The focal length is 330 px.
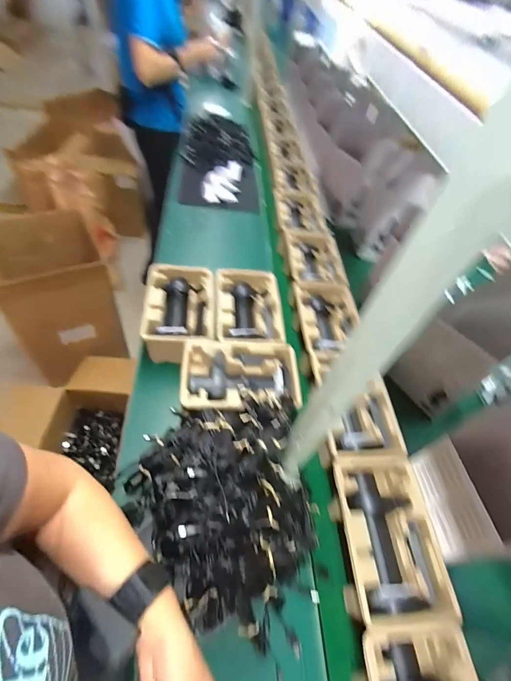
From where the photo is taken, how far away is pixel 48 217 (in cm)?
138.7

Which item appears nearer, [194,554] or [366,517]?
[194,554]

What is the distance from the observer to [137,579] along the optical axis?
1.095ft

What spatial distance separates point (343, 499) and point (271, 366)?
276 millimetres

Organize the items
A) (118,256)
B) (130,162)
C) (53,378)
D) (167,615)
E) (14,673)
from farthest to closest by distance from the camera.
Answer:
(130,162), (118,256), (53,378), (167,615), (14,673)

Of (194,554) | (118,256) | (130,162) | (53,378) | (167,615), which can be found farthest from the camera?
(130,162)

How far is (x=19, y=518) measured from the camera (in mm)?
329

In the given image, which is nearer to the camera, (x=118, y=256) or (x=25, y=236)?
(x=25, y=236)

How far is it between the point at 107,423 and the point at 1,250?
0.89m

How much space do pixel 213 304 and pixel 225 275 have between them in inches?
3.92

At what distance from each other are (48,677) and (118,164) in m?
2.42

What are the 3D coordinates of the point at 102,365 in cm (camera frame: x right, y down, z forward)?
(-58.1, 9.6, 126.3)

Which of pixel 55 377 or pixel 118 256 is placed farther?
pixel 118 256

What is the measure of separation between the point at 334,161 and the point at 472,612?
1.48 m

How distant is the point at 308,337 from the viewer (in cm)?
76.4

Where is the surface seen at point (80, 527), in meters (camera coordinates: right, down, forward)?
(-0.191, 0.204, 0.363)

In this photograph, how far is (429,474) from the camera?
0.57 m

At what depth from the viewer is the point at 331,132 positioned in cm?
120.6

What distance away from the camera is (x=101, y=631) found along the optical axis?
291 mm

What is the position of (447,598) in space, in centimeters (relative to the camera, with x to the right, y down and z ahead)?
(28.2, 38.0, 49.0)

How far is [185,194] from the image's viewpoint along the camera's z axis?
1.16 meters

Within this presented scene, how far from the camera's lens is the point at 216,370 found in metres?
0.68

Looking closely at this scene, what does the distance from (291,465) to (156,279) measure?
507 mm
